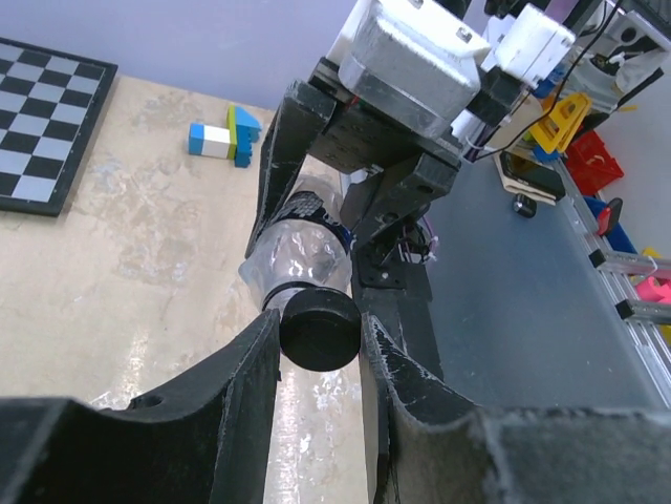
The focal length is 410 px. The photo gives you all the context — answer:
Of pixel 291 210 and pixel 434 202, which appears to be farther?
pixel 434 202

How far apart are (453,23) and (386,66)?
2.9cm

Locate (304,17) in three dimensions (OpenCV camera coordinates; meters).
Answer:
(-0.060, -0.378, 0.645)

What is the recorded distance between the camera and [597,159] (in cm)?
243.3

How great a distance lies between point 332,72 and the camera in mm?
182

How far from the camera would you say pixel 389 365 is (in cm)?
9.5

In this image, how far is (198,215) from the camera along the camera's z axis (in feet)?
1.826

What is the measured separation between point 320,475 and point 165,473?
41.6 cm

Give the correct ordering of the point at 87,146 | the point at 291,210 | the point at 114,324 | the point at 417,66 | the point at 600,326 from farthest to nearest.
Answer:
1. the point at 600,326
2. the point at 87,146
3. the point at 114,324
4. the point at 291,210
5. the point at 417,66

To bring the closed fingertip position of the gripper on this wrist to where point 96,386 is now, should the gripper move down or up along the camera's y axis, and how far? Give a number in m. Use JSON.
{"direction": "down", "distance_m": 0.105}

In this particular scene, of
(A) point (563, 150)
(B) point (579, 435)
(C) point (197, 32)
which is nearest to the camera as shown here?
(B) point (579, 435)

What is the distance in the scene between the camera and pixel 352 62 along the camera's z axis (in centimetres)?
12.8

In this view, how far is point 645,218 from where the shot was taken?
2160 mm

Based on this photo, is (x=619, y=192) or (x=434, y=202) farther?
(x=619, y=192)

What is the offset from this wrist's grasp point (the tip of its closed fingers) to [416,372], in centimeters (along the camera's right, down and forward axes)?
(2.5, 0.2, -5.6)

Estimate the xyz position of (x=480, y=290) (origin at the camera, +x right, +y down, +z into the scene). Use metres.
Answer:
(0.218, 0.055, 0.644)

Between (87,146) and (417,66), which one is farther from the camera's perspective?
(87,146)

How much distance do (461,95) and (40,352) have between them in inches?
17.86

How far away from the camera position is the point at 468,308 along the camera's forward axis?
0.613 meters

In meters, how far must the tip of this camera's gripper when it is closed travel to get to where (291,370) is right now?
0.347

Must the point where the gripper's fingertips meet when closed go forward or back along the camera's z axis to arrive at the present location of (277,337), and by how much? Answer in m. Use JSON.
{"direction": "back", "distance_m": 0.018}

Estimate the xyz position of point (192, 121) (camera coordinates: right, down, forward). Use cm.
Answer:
(-24.3, -21.7, 66.0)

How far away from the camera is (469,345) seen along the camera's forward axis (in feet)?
1.875

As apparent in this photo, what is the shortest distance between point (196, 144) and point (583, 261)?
2.380ft

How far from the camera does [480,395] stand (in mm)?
531

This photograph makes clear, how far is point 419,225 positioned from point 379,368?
61.1 centimetres

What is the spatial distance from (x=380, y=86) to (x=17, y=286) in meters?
0.469
